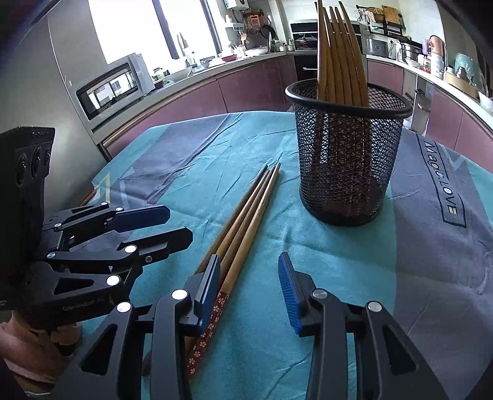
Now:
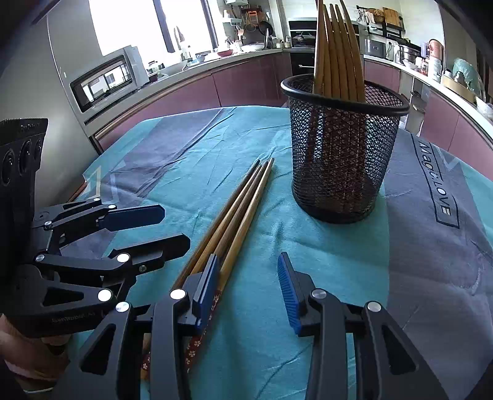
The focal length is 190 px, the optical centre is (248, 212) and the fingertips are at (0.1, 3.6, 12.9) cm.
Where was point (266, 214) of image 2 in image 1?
[274, 219]
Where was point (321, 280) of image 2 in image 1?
[327, 283]
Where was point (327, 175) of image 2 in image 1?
[333, 179]
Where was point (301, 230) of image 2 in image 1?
[309, 234]
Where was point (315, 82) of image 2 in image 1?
[319, 86]
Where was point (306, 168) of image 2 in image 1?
[313, 172]
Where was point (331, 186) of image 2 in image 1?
[338, 189]
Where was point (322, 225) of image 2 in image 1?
[329, 228]
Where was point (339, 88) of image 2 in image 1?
[342, 92]
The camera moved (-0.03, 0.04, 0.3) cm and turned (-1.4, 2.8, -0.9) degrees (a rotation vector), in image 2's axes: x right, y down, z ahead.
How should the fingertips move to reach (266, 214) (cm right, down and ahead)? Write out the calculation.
Match in image 1: (274, 219)
Lens distortion: small
With the camera's turn undone = (274, 219) rotated by (1.4, -2.8, 0.9) degrees = (265, 215)
Disparity in x = 265 - 266 = -1 px, too small to triangulate
Depth by eye ≈ 15.7 cm
Right of the camera = (x - centre x) * depth / focal length = (266 - 248) * 15.7 / 190 = 1.5 cm
Down from the camera = (y - centre y) * depth / focal length = (214 - 212) * 15.7 / 190 = 0.2 cm
From the fingertips = (right, down, depth) - fingertips = (1.5, 0.2, 15.7) - (0.1, 3.6, 12.9) = (1.4, -3.4, 2.8) cm
Between the fingers? no
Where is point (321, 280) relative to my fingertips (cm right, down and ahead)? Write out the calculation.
Match in image 1: (327, 283)
Lens distortion: too large to triangulate
Depth by eye ≈ 11.5 cm
Right of the camera ≈ 4.9 cm
Down from the camera ≈ 4.5 cm
From the fingertips = (right, down, depth) - fingertips = (4.9, 4.5, 11.5) - (0.1, 3.6, 12.9) = (4.8, 0.9, -1.4) cm
Between the fingers? maybe
